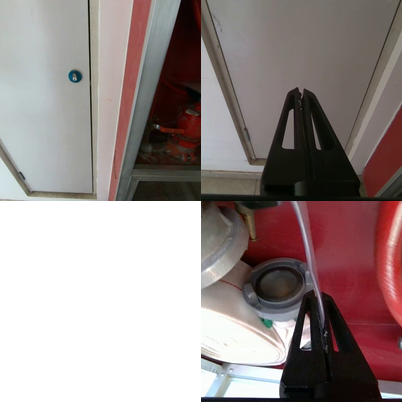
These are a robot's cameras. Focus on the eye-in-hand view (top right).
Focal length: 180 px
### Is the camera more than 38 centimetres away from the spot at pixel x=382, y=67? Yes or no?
Yes

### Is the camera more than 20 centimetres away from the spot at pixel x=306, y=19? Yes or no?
Yes

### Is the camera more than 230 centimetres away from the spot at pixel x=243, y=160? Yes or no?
No

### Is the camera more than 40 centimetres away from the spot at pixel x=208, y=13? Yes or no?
Yes

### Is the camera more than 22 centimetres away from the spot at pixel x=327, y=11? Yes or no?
Yes

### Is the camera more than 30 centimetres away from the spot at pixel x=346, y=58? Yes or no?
Yes

